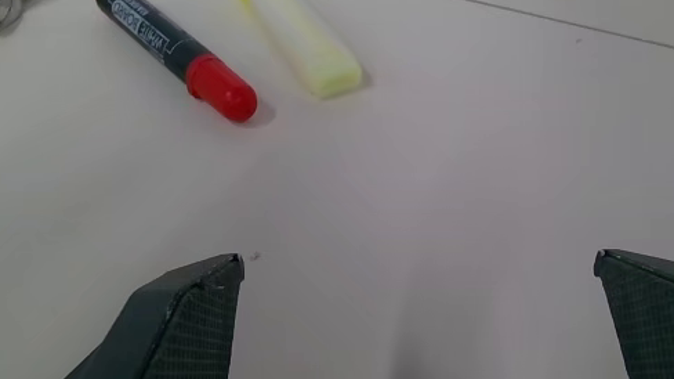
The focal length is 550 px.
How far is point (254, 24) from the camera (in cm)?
26.8
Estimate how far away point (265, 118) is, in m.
0.216
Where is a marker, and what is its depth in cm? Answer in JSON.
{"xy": [213, 83], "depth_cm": 21.5}
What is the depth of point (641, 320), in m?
0.088
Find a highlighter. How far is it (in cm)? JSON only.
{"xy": [323, 62], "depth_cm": 23.5}
